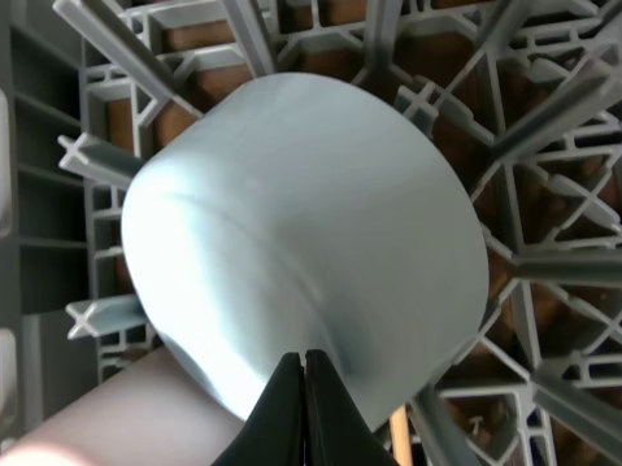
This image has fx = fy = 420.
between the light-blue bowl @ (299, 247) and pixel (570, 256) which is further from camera pixel (570, 256)
